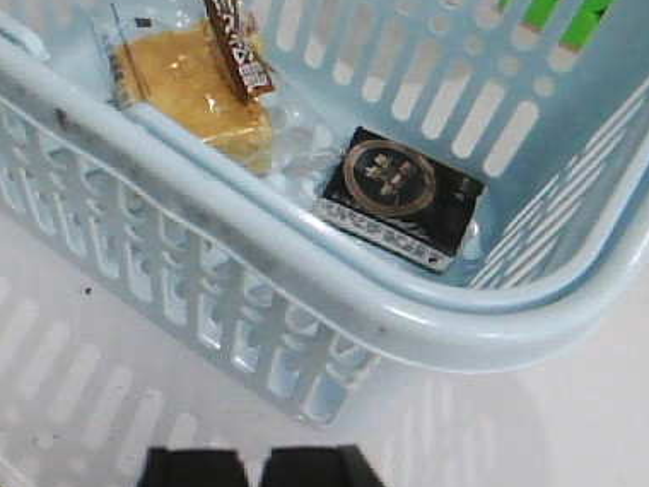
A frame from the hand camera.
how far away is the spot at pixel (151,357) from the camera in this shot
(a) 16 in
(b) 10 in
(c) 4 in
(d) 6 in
(a) 16 in

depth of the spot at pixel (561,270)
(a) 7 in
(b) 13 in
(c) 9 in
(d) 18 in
(c) 9 in

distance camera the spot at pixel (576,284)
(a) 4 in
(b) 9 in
(b) 9 in

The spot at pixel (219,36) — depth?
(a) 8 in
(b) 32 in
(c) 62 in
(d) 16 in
(d) 16 in

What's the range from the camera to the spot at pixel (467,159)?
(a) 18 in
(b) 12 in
(a) 18 in

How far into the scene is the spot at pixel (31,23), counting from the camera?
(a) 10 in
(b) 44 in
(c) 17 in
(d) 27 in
(c) 17 in

